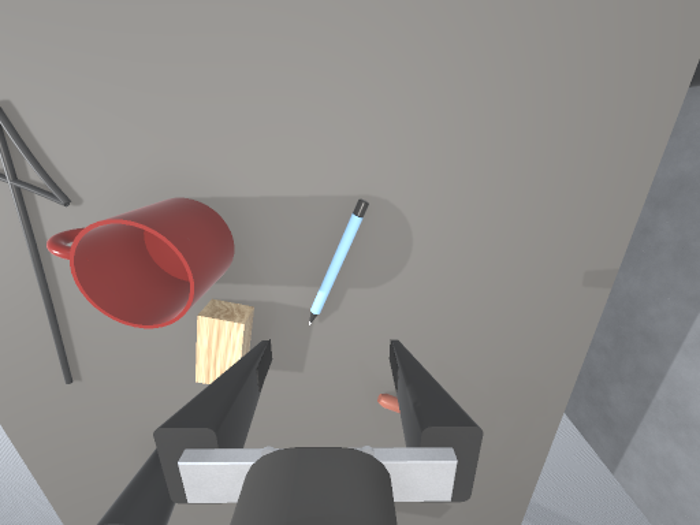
### Estimate the gripper-frame move that brings the fingertips to the pen.
Right: 2 millimetres, up: 25 millimetres and forward: 107 millimetres.

### How far would the fingers have to move in a straight line to touch the cup at <142, 498>?
325 millimetres.

### left or right for the mug at <145, 264>
Left.

### Which way, up or down in its own camera frame, should the end effector shift to point directly at the plug?
Down.

